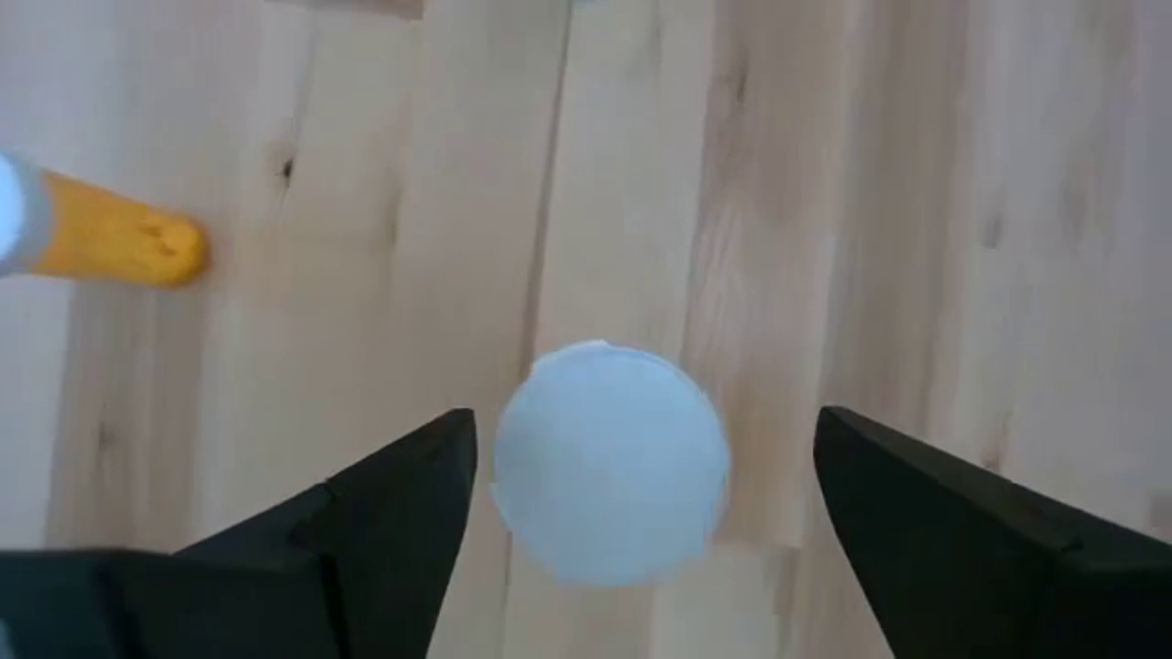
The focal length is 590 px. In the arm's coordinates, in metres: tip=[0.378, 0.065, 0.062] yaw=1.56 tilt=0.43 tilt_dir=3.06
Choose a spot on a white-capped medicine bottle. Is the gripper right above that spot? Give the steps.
White-capped medicine bottle: at (610, 464)
Where the gripper would land: (651, 430)
Offset right in the image ≈ -0.007 m
Offset up in the image ≈ -0.006 m
Image right, in the arm's axes = (cos(yaw), sin(yaw)) = (cos(1.56), sin(1.56)) = (0.011, 1.000)
Image up, in the arm's axes = (-sin(yaw), cos(yaw)) = (-1.000, 0.011)
Move = offset right · image right + offset up · image up = -0.007 · (0.011, 1.000) + (-0.006) · (-1.000, 0.011) = (0.006, -0.007) m
Goal = tip + move = (0.378, 0.065) + (0.006, -0.007) = (0.384, 0.058) m
Length of the move = √(0.006² + (-0.007)²) = 0.009 m
Lined up (within 0.02 m)? 0.009 < 0.02, so yes
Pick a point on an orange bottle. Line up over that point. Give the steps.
Orange bottle: at (101, 242)
Where the gripper would land: (651, 430)
Offset right in the image ≈ -0.122 m
Offset up in the image ≈ 0.041 m
Image right, in the arm's axes = (cos(yaw), sin(yaw)) = (cos(1.56), sin(1.56)) = (0.011, 1.000)
Image up, in the arm's axes = (-sin(yaw), cos(yaw)) = (-1.000, 0.011)
Move = offset right · image right + offset up · image up = -0.122 · (0.011, 1.000) + 0.041 · (-1.000, 0.011) = (-0.042, -0.122) m
Goal = tip + move = (0.378, 0.065) + (-0.042, -0.122) = (0.336, -0.057) m
Length of the move = √((-0.042)² + (-0.122)²) = 0.129 m
Lined up before moving (within 0.02 m)? 0.129 ≥ 0.02, so no
